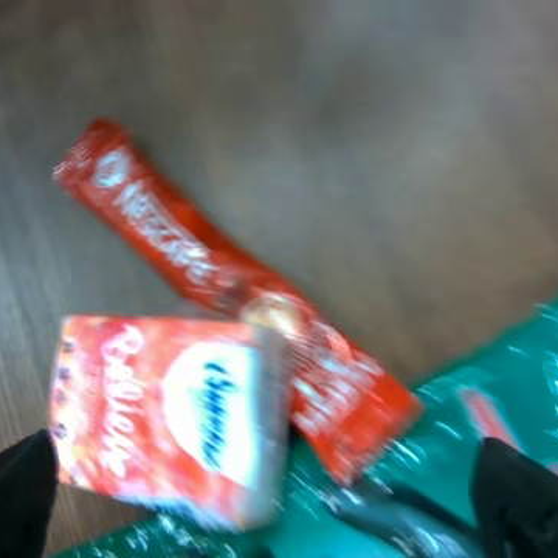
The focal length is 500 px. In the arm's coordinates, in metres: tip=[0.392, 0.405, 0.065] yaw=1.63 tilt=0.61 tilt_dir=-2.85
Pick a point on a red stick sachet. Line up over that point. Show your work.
Red stick sachet: at (192, 265)
Where the gripper would land: (292, 428)
Gap right in the image ≈ -0.033 m
Gap up in the image ≈ 0.050 m
Image right, in the arm's axes = (cos(yaw), sin(yaw)) = (cos(1.63), sin(1.63)) = (-0.059, 0.998)
Image up, in the arm's axes = (-sin(yaw), cos(yaw)) = (-0.998, -0.059)
Move = gap right × image right + gap up × image up = -0.033 × (-0.059, 0.998) + 0.050 × (-0.998, -0.059) = (-0.048, -0.036) m
Target = tip + move = (0.392, 0.405) + (-0.048, -0.036) = (0.344, 0.369) m
Length of the move = √((-0.048)² + (-0.036)²) = 0.060 m
Lined up to begin with (within 0.02 m)? 0.060 ≥ 0.02, so no
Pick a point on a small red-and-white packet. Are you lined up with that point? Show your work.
Small red-and-white packet: at (174, 417)
Where the gripper would land: (292, 428)
Gap right in the image ≈ -0.031 m
Gap up in the image ≈ 0.004 m
Image right, in the arm's axes = (cos(yaw), sin(yaw)) = (cos(1.63), sin(1.63)) = (-0.059, 0.998)
Image up, in the arm's axes = (-sin(yaw), cos(yaw)) = (-0.998, -0.059)
Move = gap right × image right + gap up × image up = -0.031 × (-0.059, 0.998) + 0.004 × (-0.998, -0.059) = (-0.002, -0.031) m
Target = tip + move = (0.392, 0.405) + (-0.002, -0.031) = (0.390, 0.374) m
Length of the move = √((-0.002)² + (-0.031)²) = 0.031 m
Lined up (within 0.02 m)? 0.031 ≥ 0.02, so no
